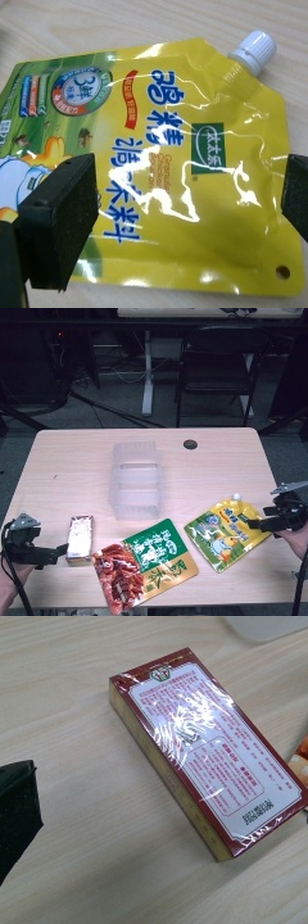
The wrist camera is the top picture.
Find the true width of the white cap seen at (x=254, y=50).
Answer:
2.0 centimetres.
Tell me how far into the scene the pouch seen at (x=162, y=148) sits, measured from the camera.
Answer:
15.9 centimetres.
